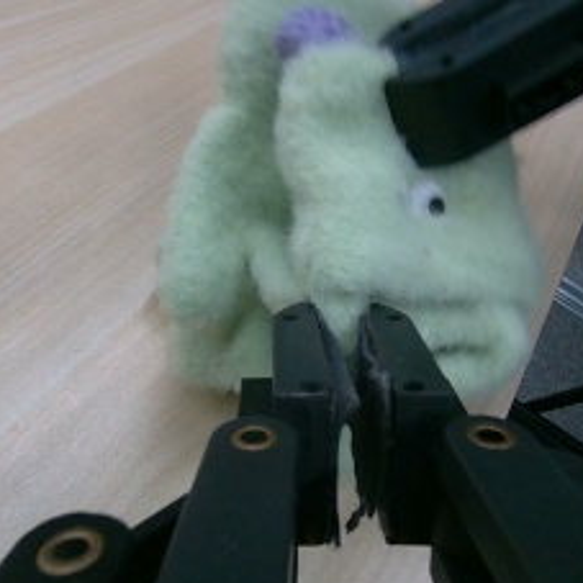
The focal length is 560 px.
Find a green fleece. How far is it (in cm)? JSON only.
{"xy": [353, 193], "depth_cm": 11.4}
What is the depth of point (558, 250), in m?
0.237
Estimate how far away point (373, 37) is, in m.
0.120
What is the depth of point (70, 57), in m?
0.217
